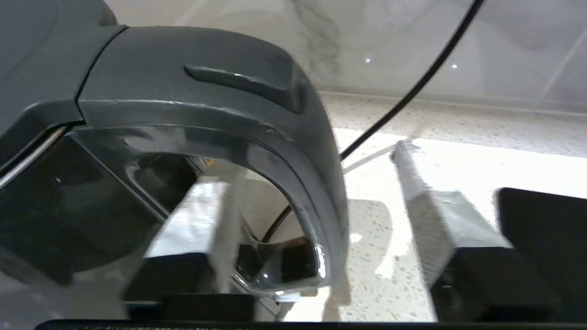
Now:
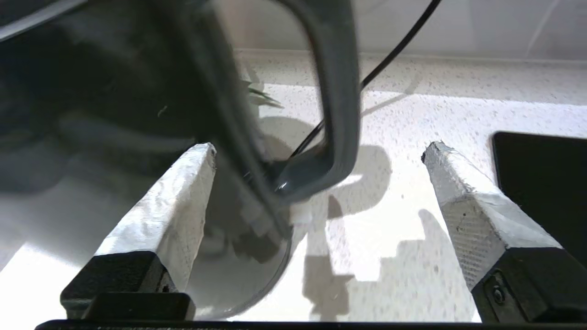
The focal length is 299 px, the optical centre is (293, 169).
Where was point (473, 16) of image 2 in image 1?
[478, 67]
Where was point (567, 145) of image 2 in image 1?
[581, 203]
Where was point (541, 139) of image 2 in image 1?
[552, 195]
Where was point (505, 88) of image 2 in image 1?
[513, 138]
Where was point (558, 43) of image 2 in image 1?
[572, 97]
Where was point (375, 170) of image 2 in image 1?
[370, 224]
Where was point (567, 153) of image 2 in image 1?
[581, 214]
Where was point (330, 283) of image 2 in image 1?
out of view
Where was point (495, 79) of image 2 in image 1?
[502, 128]
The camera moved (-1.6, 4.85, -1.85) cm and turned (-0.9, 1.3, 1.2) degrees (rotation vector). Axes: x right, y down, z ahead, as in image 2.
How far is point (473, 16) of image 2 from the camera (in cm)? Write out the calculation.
In image 1: (478, 67)
Lens distortion: small
With the camera's turn undone = (478, 67) rotated by (0.9, -1.3, -1.2) degrees = (468, 59)
Disparity in y = 59 - 16 = 43 px
Pixels from centre = 59 - 169 = -110 px
Depth = (focal length × move down - pixels from centre × move ahead) / disparity = (299 × 4.85 - (-110) × (-1.85)) / 43 = (1450.15 - 203.5) / 43 = 1246.65 / 43 = 29.0 cm
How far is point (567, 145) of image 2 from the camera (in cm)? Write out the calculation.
In image 1: (581, 203)
Lens distortion: small
With the camera's turn undone = (581, 203) rotated by (0.9, -1.3, -1.2) degrees = (568, 192)
Disparity in y = 192 - 145 = 47 px
Pixels from centre = 192 - 169 = 23 px
Depth = (focal length × move down - pixels from centre × move ahead) / disparity = (299 × 4.85 - 23 × (-1.85)) / 47 = (1450.15 - (-42.55)) / 47 = 1492.7 / 47 = 31.8 cm
